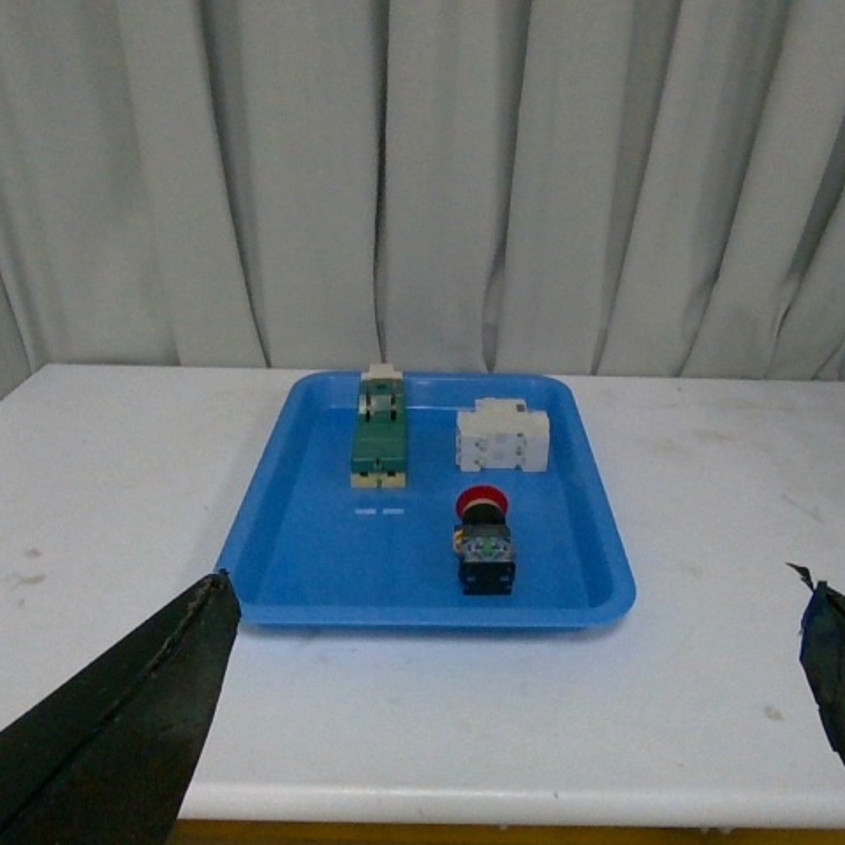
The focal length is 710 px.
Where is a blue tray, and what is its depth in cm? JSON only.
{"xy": [319, 550], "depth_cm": 50.1}
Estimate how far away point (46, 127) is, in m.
0.591
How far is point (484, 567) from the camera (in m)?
0.451
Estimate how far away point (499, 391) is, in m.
0.687
